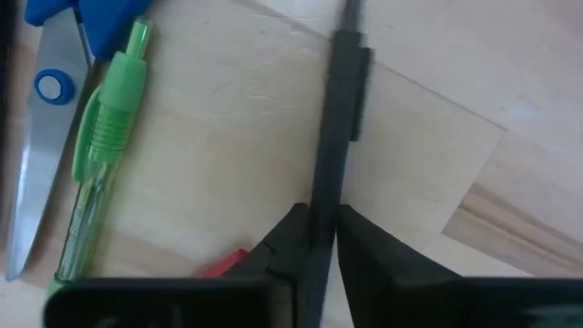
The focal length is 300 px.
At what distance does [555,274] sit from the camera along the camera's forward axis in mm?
105

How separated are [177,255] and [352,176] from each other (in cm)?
6.4

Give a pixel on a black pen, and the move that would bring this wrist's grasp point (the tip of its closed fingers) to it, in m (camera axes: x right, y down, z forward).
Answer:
(335, 128), offset (0.002, -0.029, -0.025)

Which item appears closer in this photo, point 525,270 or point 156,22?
point 156,22

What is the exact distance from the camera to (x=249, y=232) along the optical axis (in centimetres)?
9.8

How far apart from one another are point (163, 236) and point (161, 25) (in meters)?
0.07

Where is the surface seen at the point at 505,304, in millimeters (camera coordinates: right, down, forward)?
(26, 17, 35)

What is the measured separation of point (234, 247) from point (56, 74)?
0.07 m

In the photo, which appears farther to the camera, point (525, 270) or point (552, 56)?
point (525, 270)

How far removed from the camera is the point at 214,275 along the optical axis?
0.333 feet

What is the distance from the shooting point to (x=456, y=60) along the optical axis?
0.276ft

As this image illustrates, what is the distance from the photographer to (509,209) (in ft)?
0.32

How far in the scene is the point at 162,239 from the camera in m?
0.10

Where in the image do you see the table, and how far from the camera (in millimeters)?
(228,137), 89 millimeters

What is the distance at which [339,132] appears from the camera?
3.34 inches

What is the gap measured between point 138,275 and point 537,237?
0.456 feet

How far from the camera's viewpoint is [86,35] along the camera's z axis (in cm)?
7.9

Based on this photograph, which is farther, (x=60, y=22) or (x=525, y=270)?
(x=525, y=270)

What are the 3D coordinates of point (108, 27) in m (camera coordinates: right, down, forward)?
(-0.049, -0.037, 0.078)

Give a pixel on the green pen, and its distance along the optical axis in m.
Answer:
[102, 146], 0.087 m
